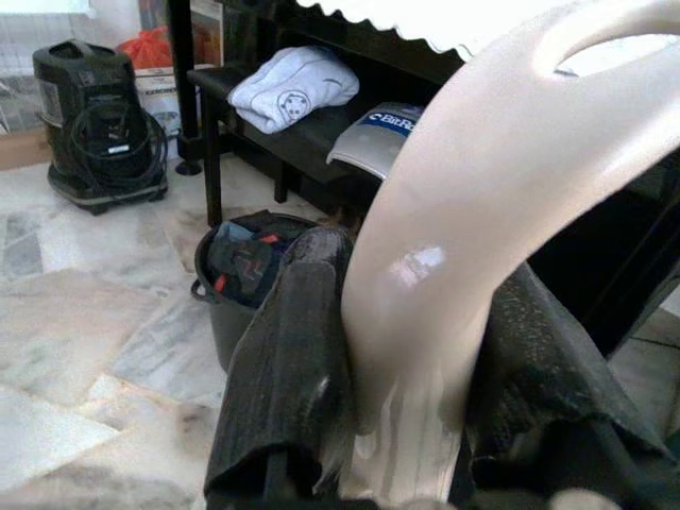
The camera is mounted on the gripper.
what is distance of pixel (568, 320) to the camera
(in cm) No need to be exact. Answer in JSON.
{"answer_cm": 6}
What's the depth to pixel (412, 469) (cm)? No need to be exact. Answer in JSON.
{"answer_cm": 7}
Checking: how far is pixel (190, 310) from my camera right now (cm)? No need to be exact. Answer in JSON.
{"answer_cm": 99}
